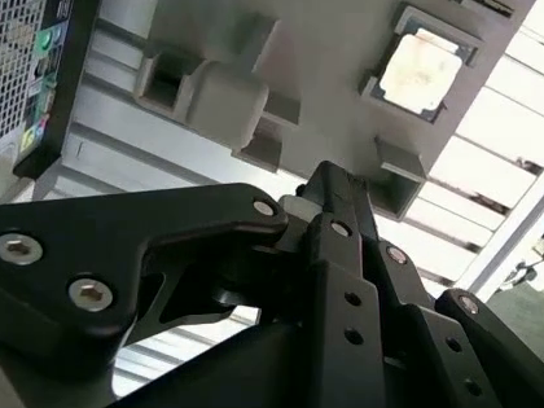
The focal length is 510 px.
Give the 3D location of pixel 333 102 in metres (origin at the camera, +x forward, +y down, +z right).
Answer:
(0.354, -0.070, 0.043)

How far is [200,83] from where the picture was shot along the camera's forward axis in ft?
0.705

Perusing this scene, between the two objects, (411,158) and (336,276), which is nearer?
(336,276)

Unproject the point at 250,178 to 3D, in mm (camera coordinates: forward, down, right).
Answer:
(396, -20, -16)

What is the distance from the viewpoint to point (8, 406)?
6.8 cm

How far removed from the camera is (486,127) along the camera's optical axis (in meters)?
0.360

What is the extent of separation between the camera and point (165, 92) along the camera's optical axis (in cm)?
33.4

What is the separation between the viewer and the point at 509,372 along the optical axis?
0.099 meters

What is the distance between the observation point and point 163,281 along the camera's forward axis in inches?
3.86

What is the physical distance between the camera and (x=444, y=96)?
344 mm

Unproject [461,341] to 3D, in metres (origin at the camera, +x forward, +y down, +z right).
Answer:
(0.094, 0.026, 0.036)

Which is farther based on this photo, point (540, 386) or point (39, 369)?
point (540, 386)

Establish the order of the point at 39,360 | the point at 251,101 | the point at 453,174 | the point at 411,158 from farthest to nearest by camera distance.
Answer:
the point at 453,174 → the point at 411,158 → the point at 251,101 → the point at 39,360

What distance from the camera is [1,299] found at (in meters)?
0.067

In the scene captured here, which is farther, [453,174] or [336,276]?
[453,174]

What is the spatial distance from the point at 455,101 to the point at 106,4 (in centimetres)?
24.0

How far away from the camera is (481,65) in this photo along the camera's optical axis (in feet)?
1.090

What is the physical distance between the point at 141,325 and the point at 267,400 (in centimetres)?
3.6

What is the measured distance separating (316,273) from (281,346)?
0.017 metres

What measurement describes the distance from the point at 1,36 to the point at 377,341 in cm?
25.3

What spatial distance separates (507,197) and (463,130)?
0.227 feet

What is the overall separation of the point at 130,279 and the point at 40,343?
1.5 cm

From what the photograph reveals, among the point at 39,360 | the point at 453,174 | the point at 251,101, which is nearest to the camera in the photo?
the point at 39,360
